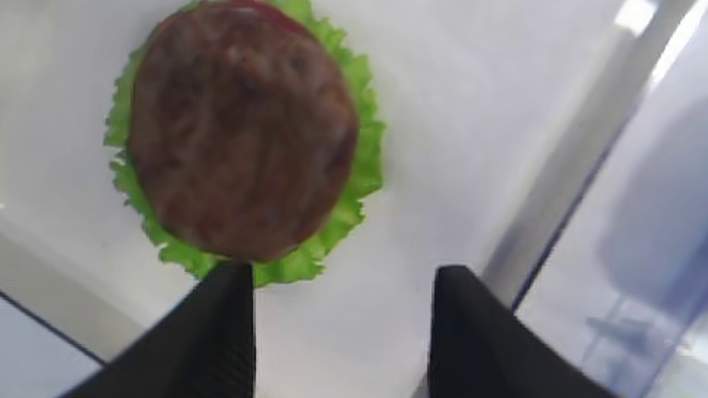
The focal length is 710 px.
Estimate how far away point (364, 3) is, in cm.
28.3
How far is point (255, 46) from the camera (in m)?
0.262
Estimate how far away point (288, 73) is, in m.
0.260
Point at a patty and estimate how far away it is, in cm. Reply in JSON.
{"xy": [242, 139], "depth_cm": 26.8}
